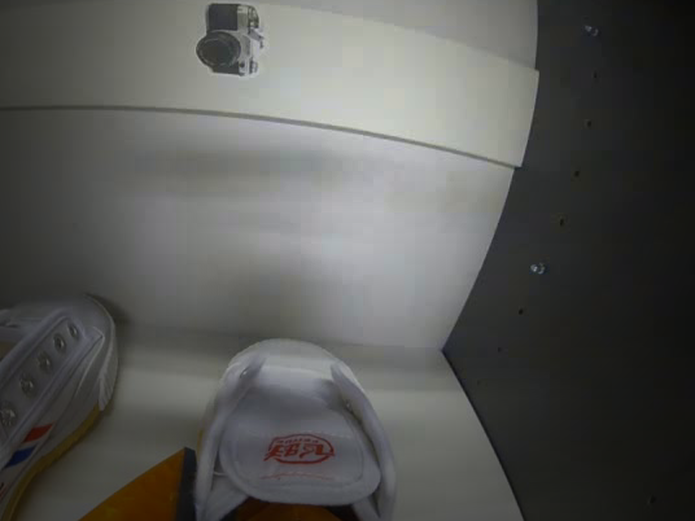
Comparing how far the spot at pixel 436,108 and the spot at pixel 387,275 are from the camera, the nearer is the spot at pixel 436,108.
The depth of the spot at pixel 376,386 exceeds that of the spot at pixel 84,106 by 92 mm.
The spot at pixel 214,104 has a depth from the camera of 201 mm.
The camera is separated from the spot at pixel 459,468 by 216 mm.
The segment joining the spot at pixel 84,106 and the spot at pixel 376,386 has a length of 265 mm.
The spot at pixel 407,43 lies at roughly 208 mm from the camera.
